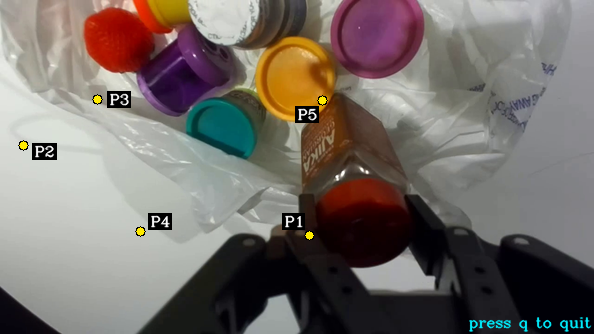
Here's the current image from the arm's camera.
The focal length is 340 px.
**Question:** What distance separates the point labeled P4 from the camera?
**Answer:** 0.387 metres

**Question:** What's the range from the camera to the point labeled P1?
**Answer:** 0.123 metres

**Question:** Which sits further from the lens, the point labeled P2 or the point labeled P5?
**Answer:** the point labeled P2

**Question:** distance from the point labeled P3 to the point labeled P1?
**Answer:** 0.234 metres

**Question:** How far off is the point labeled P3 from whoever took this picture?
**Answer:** 0.270 metres

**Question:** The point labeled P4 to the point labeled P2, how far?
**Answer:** 0.149 metres

